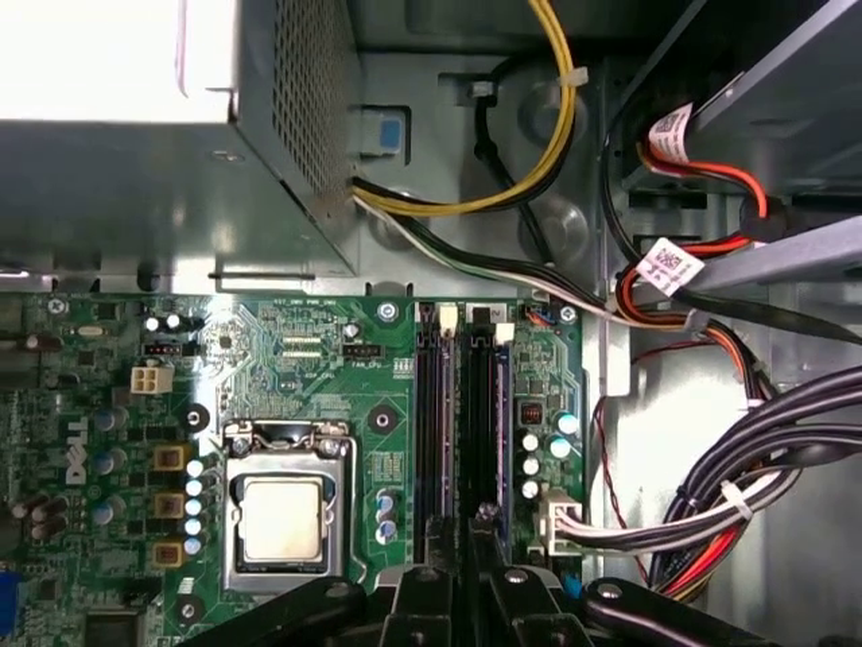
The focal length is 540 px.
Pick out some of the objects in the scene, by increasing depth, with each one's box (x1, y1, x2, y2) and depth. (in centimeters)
- red cable: [682, 235, 750, 256], 15.2 cm
- black cable bundle: [649, 367, 862, 588], 15.8 cm
- red cable: [664, 528, 739, 596], 16.1 cm
- red cable: [645, 143, 768, 218], 16.9 cm
- white power connector: [131, 365, 174, 395], 20.0 cm
- green computer motherboard: [0, 294, 583, 647], 20.3 cm
- silver CPU processor: [222, 434, 356, 594], 20.5 cm
- black cable bundle: [395, 217, 605, 307], 21.1 cm
- metal power supply unit: [0, 0, 862, 647], 21.5 cm

